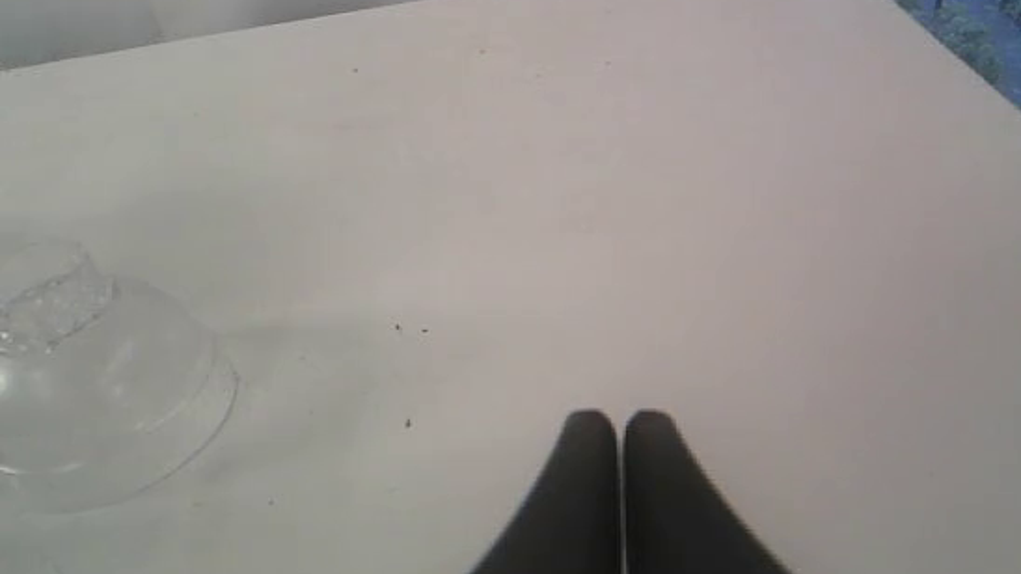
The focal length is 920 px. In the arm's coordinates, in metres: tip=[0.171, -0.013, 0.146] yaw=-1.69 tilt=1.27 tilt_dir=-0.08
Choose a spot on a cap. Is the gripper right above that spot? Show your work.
Cap: pixel (53, 308)
Where the gripper would land: below the picture
Error right in the picture ≈ -0.211 m
Error up in the picture ≈ 0.186 m
Picture right, in the arm's axes = (cos(yaw), sin(yaw)) = (cos(-1.69), sin(-1.69)) = (-0.119, -0.993)
Picture up, in the arm's axes = (-sin(yaw), cos(yaw)) = (0.993, -0.119)
Move = error right * picture right + error up * picture up = -0.211 * (-0.119, -0.993) + 0.186 * (0.993, -0.119) = (0.210, 0.187) m
Goal = tip + move = (0.171, -0.013) + (0.210, 0.187) = (0.381, 0.174) m
Distance to move = sqrt(0.210^2 + 0.187^2) = 0.281 m
Lined up (within 0.02 m)? 0.281 >= 0.02, so no
